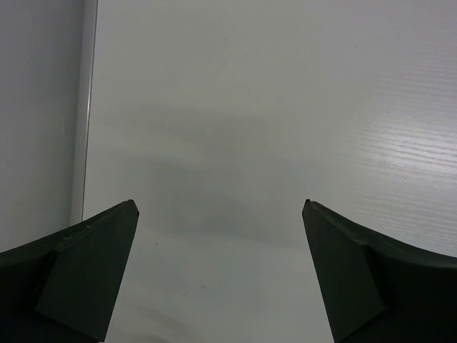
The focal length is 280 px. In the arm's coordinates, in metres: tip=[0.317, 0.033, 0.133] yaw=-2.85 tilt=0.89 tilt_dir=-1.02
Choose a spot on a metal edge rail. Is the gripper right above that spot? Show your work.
Metal edge rail: at (81, 107)
Going straight down, the gripper lands at: (264, 188)
Offset right in the picture ≈ -0.237 m
Offset up in the picture ≈ 0.096 m
Picture right, in the arm's axes = (cos(yaw), sin(yaw)) = (cos(-2.85), sin(-2.85)) = (-0.958, -0.287)
Picture up, in the arm's axes = (-sin(yaw), cos(yaw)) = (0.287, -0.958)
Move = offset right × picture right + offset up × picture up = -0.237 × (-0.958, -0.287) + 0.096 × (0.287, -0.958) = (0.255, -0.024) m
Goal = tip + move = (0.317, 0.033) + (0.255, -0.024) = (0.572, 0.009) m
Distance to move = √(0.255² + (-0.024)²) = 0.256 m
Lined up (within 0.02 m)? 0.256 ≥ 0.02, so no
